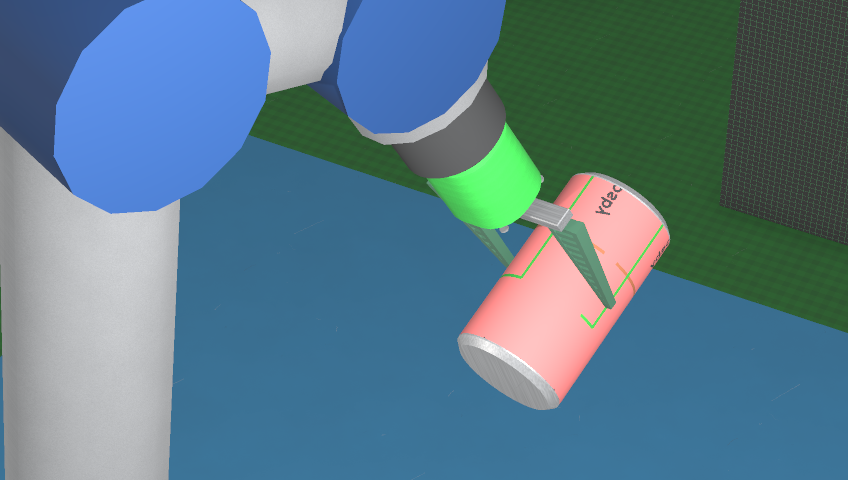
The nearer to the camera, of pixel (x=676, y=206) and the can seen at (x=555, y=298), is the can seen at (x=555, y=298).
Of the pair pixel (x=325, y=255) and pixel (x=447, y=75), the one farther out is pixel (x=325, y=255).
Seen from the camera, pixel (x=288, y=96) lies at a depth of 314 cm.
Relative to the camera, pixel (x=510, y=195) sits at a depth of 99 cm.
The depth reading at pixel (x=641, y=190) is 294 cm.
